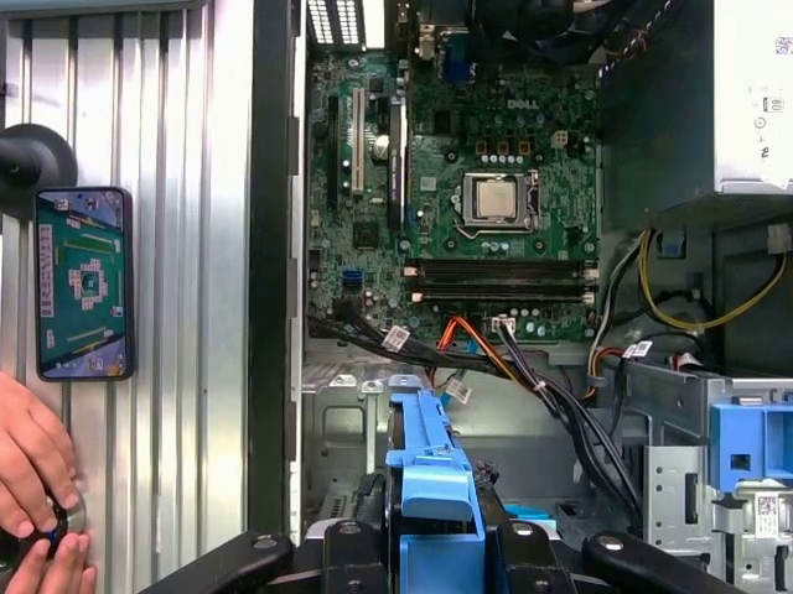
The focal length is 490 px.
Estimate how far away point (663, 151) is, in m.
0.329
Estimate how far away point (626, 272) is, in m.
0.422
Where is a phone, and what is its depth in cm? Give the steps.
Position in the image: (83, 223)
Opposite edges: (82, 189), (86, 380)
Apparent size = sqrt((86 - 82)^2 + (380 - 189)^2) = 191 px
True size ≈ 16.3 cm
Distance = focal length * true size / apparent size = 490 * 16.3 / 191 = 41.8 cm
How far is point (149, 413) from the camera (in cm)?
42.4
